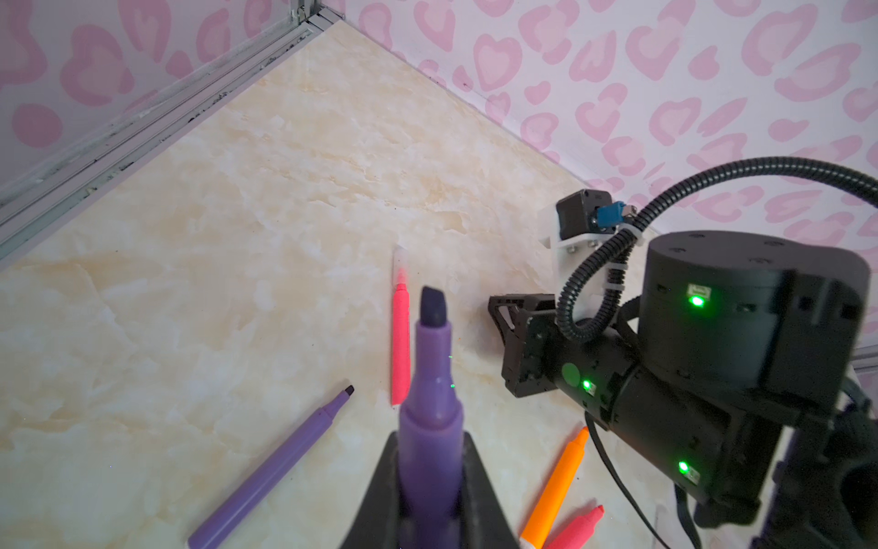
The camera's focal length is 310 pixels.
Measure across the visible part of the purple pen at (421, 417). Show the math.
True span ≈ 1.4 cm
Edges: (399, 417), (463, 417)
Span in pixels = 463 - 399 = 64 px
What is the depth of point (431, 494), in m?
0.065
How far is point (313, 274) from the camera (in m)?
0.275
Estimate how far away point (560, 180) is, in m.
0.494
